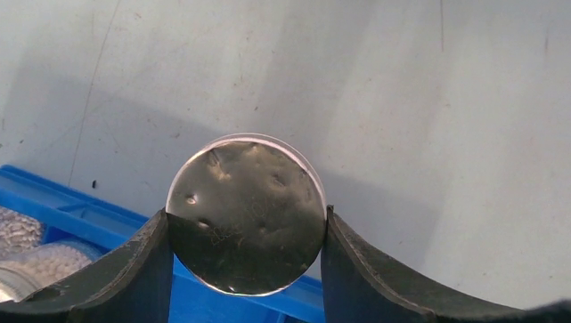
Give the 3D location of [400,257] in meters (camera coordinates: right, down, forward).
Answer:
(0.090, 0.076, 0.307)

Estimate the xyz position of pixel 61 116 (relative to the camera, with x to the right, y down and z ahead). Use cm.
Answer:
(-18.5, -3.8, 30.1)

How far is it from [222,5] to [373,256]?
26.3 cm

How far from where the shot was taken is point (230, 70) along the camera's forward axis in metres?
0.305

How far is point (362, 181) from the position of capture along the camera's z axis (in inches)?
12.08

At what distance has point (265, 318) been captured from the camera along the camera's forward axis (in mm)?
298

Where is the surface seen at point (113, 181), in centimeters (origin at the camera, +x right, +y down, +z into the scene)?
(-14.1, 1.7, 30.2)

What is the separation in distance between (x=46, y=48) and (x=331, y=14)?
0.762 ft

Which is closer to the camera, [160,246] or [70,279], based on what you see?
[70,279]

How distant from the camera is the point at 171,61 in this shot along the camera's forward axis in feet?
0.996

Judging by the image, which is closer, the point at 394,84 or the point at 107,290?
the point at 107,290

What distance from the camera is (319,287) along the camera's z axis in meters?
0.286

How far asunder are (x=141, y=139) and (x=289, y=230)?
0.213 m

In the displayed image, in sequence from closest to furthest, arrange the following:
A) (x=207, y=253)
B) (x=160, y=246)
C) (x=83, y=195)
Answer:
(x=160, y=246), (x=207, y=253), (x=83, y=195)

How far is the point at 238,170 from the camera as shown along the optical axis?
13.0 centimetres

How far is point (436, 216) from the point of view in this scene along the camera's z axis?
30.8 cm

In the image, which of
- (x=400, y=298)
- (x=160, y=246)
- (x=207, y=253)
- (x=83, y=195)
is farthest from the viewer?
(x=83, y=195)

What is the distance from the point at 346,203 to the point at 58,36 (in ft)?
0.887

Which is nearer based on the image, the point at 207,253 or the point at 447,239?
the point at 207,253

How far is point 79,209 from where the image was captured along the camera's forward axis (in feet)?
0.834

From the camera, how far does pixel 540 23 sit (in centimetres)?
31.0

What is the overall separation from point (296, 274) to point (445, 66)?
24.1 centimetres

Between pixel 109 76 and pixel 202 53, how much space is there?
79 millimetres
